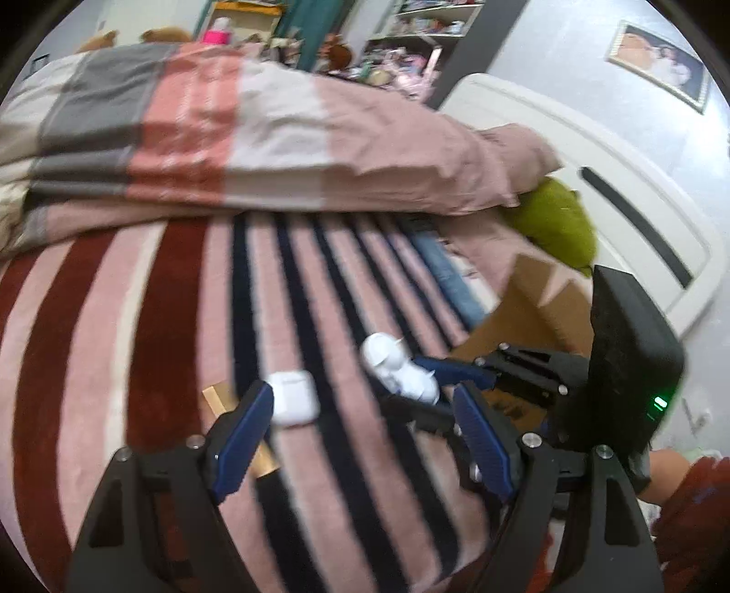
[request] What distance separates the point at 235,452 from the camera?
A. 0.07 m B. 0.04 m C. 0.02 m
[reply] A. 0.07 m
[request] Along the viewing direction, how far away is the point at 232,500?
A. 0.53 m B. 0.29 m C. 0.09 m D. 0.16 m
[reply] D. 0.16 m
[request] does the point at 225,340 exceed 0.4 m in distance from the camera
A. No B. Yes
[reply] A. No
